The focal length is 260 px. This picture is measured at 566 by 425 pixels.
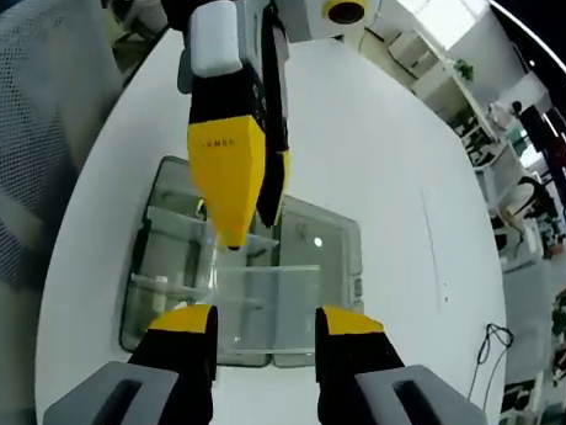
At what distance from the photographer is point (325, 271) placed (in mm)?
269

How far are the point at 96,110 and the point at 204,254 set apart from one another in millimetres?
202

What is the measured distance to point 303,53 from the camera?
0.494m

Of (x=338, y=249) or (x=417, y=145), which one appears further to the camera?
(x=417, y=145)

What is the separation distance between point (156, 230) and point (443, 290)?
19.50 inches

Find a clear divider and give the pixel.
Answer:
(279, 315)

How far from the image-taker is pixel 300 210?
0.890 ft

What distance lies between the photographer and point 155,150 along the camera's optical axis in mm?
247

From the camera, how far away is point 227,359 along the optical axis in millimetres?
172

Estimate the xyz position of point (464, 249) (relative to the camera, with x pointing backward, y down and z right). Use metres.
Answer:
(-0.545, 0.103, 0.463)

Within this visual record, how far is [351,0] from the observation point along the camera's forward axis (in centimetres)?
10.2

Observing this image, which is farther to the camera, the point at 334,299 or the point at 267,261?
the point at 334,299

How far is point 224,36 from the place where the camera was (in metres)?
0.067

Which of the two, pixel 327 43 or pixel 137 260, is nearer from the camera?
pixel 137 260

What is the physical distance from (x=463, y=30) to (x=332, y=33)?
17.876 feet

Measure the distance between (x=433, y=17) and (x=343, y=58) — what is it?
4640mm

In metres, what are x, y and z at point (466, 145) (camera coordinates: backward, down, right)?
(-3.227, -0.958, 2.885)

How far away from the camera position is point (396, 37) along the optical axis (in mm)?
3593
